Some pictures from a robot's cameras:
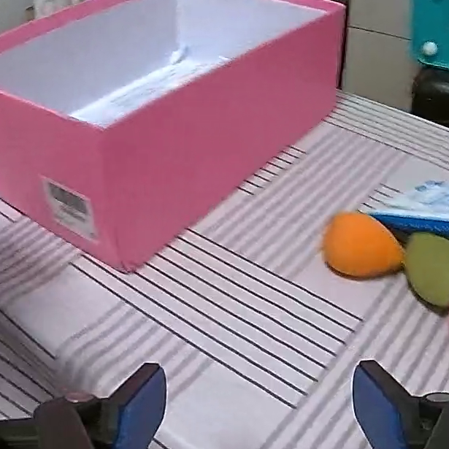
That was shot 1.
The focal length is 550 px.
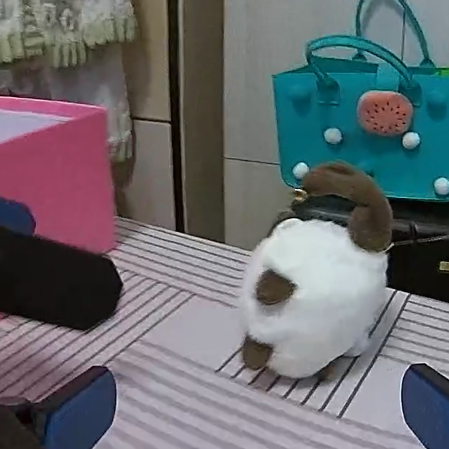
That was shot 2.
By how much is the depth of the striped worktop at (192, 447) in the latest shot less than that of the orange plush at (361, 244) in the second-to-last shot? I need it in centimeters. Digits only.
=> 9.8
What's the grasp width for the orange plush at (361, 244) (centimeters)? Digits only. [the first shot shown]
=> 5.1
